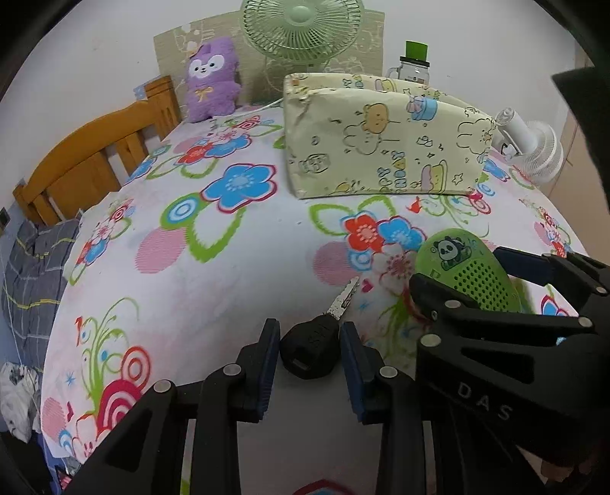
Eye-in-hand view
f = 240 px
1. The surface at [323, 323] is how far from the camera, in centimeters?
I'd say 12.6 cm.
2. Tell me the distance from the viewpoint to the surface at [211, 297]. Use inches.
It's about 5.8 in away.
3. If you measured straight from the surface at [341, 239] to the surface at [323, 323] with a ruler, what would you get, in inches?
Roughly 2.8 in.
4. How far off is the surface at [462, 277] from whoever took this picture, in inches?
Approximately 4.8 in.
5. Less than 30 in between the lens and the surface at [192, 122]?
Yep.
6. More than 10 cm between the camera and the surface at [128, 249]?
Yep.
